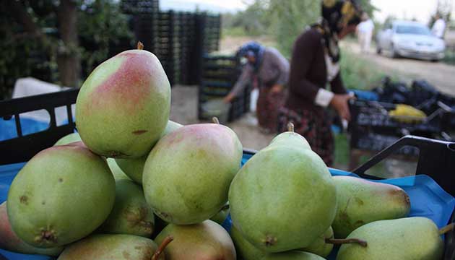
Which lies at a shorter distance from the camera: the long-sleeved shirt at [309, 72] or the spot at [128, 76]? the spot at [128, 76]
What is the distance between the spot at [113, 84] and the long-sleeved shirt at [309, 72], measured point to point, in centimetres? 183.7 centimetres
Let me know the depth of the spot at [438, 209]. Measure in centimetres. 236.6 centimetres
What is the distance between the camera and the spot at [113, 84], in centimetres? 220.6 centimetres
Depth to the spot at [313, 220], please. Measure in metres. 2.119 metres
